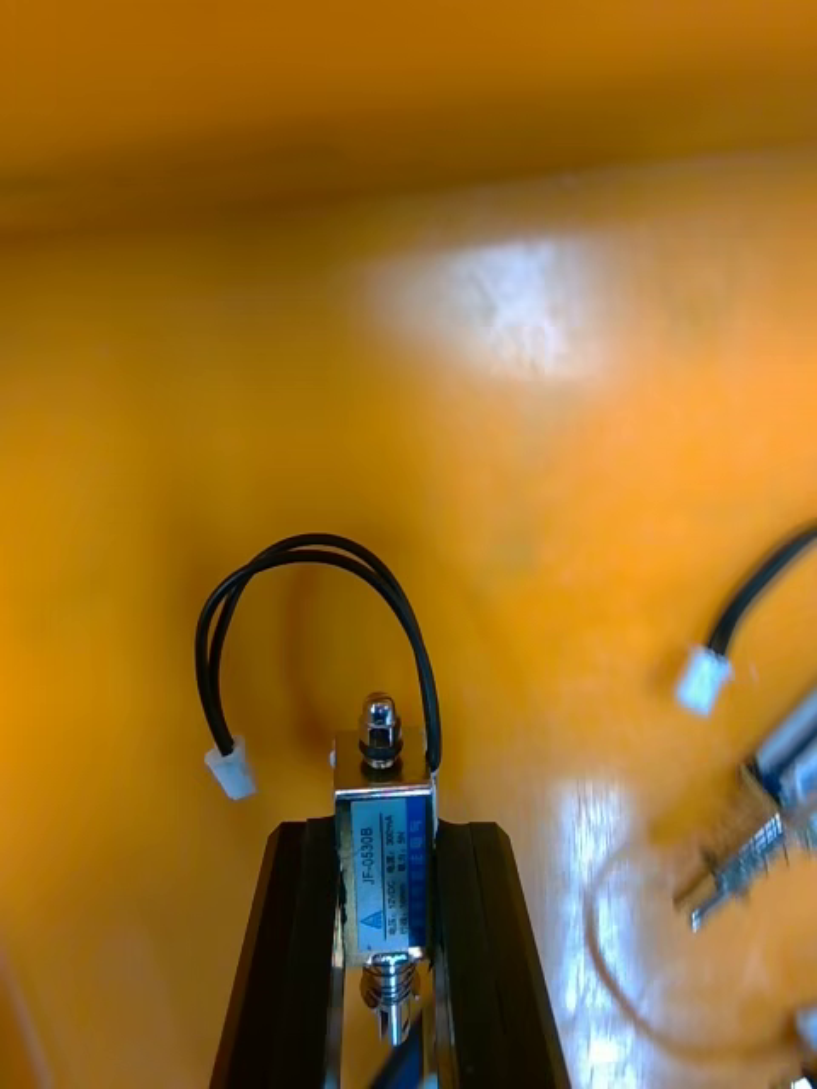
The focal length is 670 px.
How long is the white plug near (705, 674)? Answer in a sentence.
End to end, the white plug near (705, 674) spans about 0.4 in.
